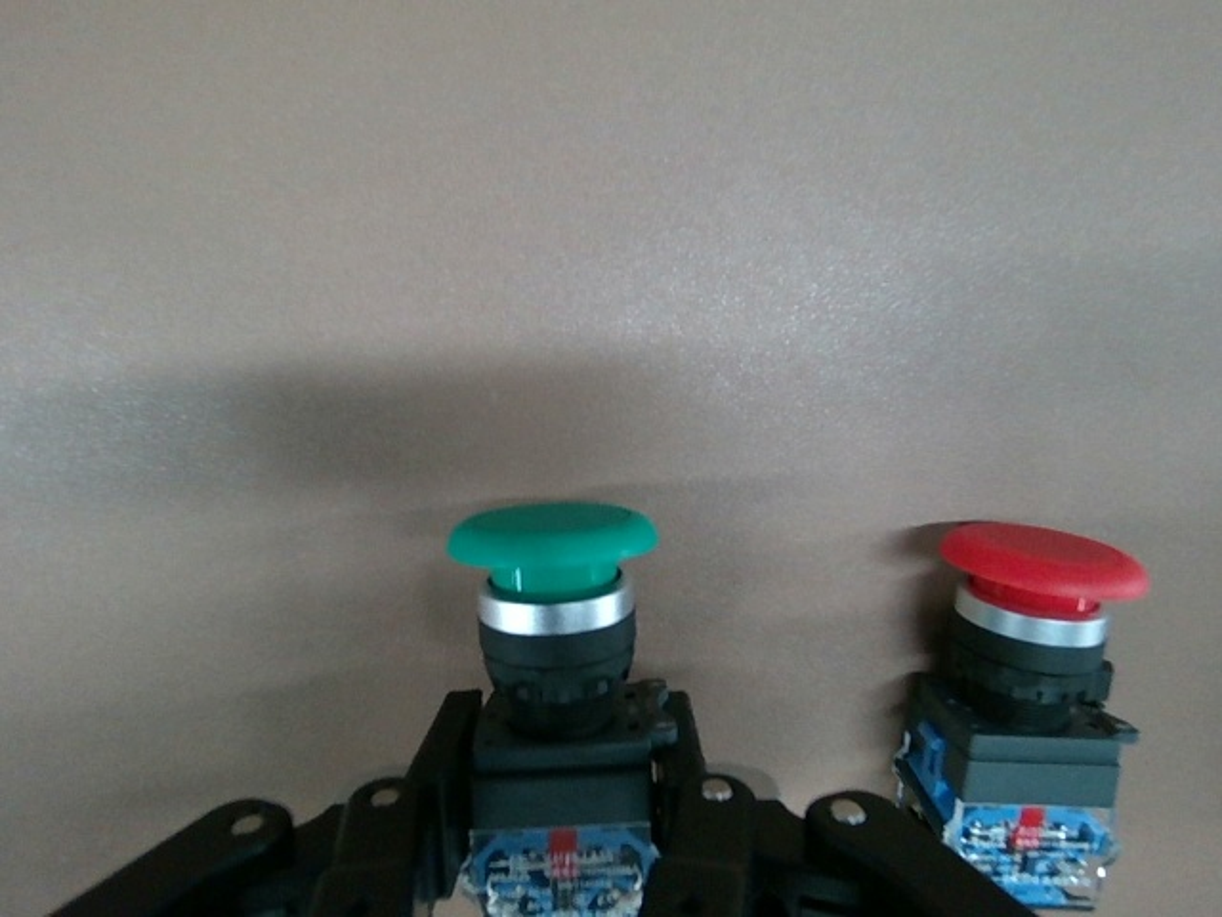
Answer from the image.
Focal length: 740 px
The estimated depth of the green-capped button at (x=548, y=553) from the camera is 13 centimeters.
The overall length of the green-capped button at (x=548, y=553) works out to 4 centimeters.
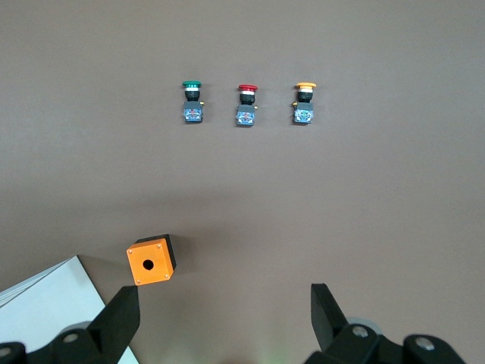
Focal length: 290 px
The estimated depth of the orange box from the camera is 58 centimeters.
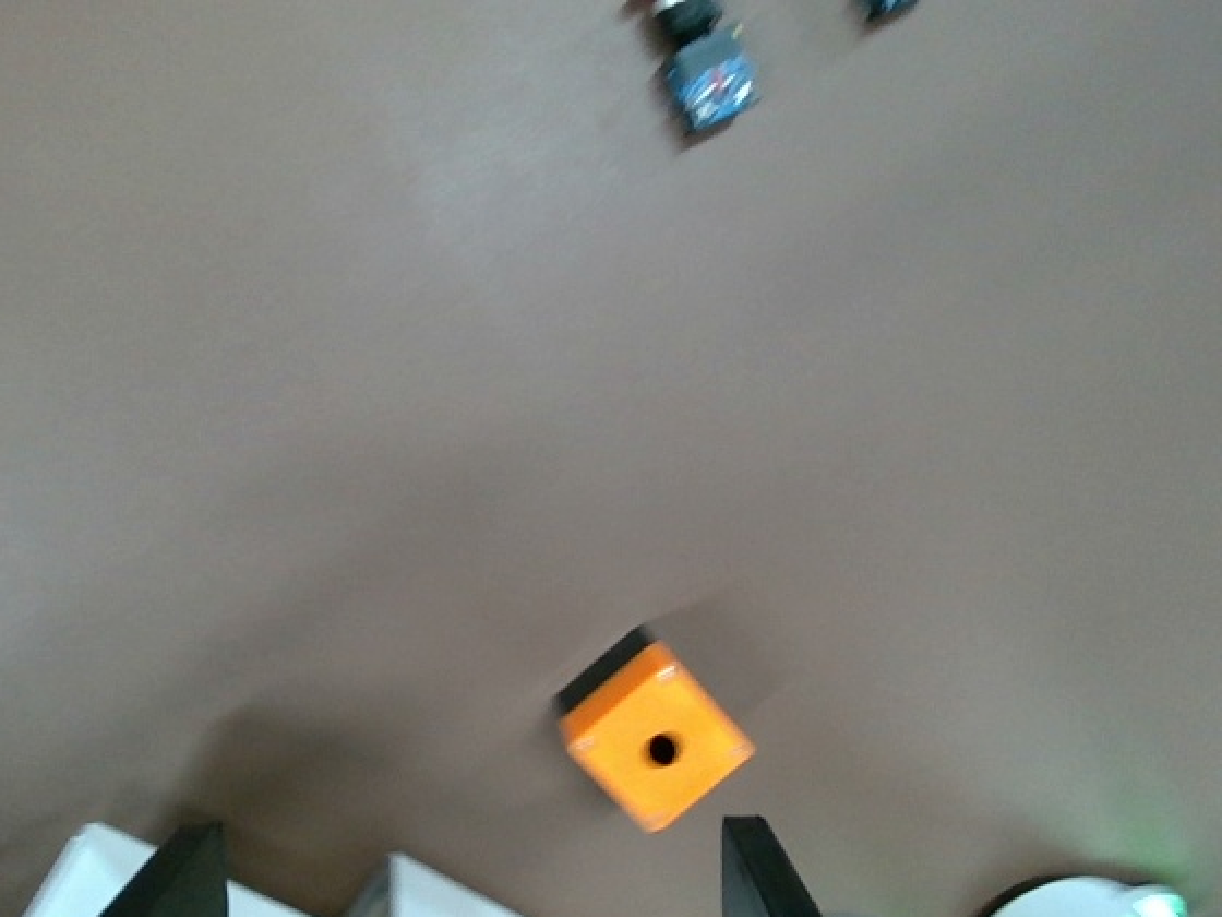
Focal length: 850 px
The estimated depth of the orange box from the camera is 46 centimeters.
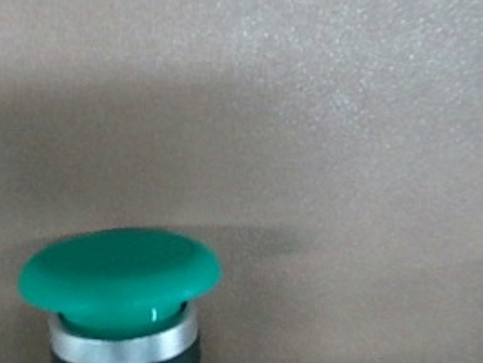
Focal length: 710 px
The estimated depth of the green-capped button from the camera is 13 centimeters.
